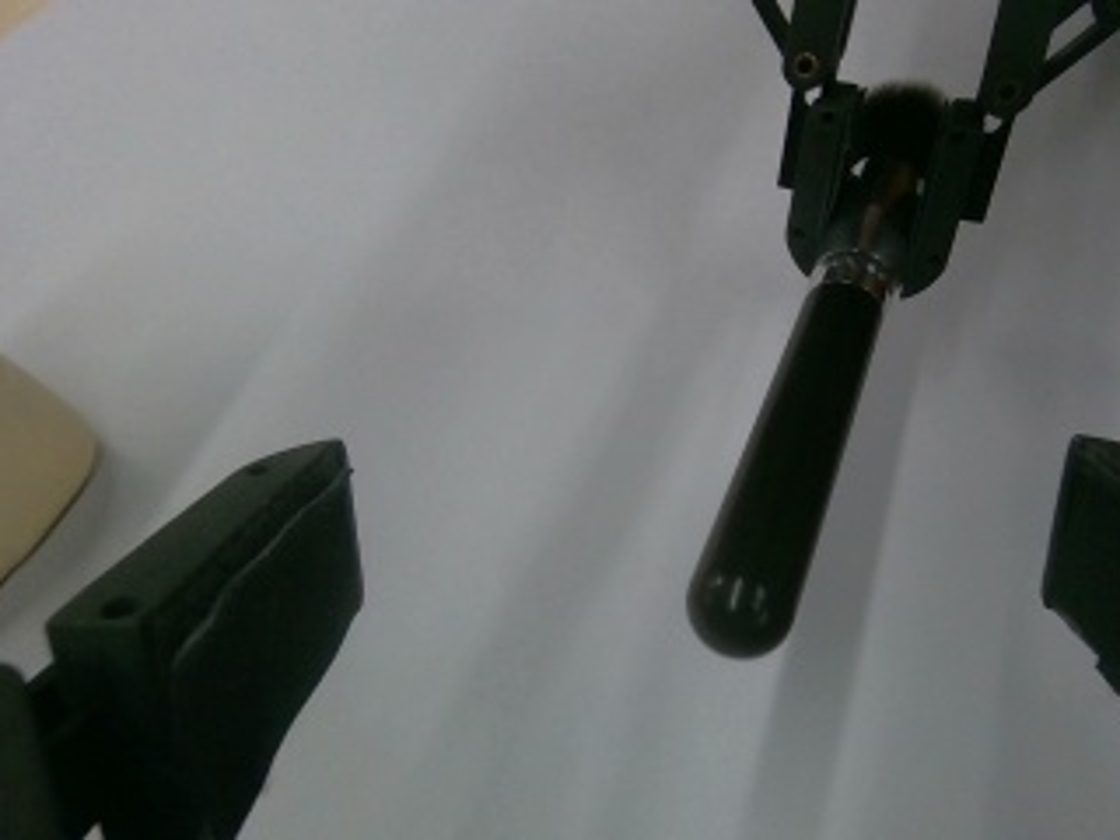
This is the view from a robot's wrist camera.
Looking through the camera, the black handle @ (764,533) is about 11.7 cm away.
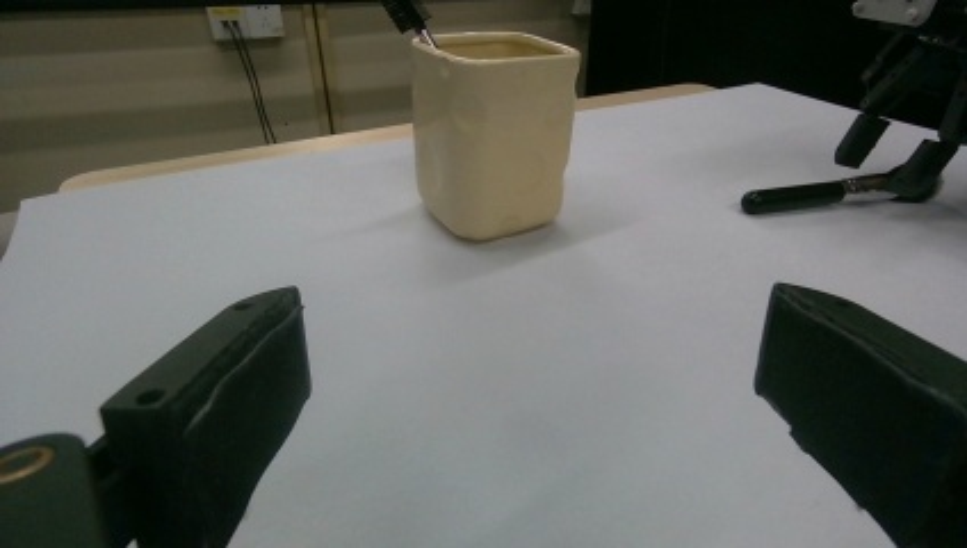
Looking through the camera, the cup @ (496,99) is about 25.7 cm away.
